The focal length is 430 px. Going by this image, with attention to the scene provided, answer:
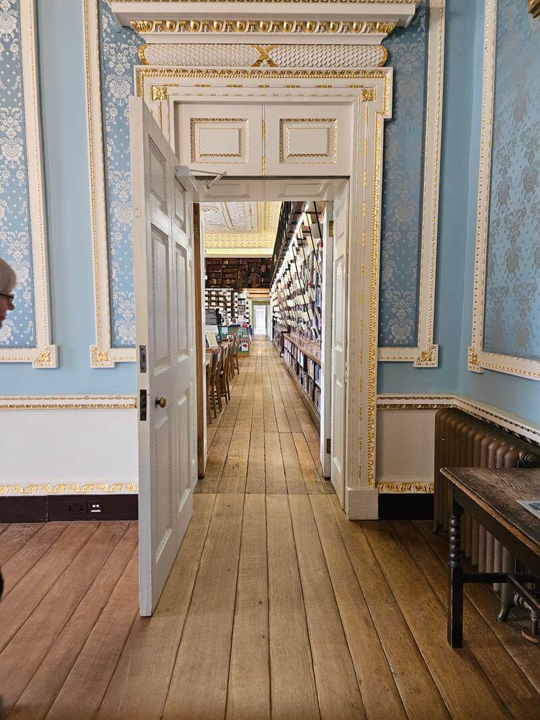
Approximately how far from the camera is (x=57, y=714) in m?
1.57

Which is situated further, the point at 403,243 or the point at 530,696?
the point at 403,243

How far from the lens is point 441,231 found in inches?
119

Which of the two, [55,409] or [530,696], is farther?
[55,409]

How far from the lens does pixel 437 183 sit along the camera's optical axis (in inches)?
117

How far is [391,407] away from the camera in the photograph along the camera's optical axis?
3.13 m

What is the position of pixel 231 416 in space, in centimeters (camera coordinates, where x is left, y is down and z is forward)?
(59, 85, 656)

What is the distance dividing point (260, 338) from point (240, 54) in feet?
87.1

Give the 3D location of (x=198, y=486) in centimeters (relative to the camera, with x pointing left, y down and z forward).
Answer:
(62, 110, 375)

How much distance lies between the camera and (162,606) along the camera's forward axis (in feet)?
7.14

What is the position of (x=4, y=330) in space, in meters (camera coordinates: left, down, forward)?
(1.87, -0.20, 3.04)

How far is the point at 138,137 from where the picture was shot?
1880mm

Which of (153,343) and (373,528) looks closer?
(153,343)

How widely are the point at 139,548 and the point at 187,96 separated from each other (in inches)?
108

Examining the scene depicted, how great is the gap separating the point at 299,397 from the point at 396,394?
5.16 m

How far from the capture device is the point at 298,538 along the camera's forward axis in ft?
9.43

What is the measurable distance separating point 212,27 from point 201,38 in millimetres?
93

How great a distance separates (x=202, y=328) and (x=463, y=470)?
2.47m

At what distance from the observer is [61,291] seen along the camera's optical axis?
305 cm

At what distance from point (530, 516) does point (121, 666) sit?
1.70 m

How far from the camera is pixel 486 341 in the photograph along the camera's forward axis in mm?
2742
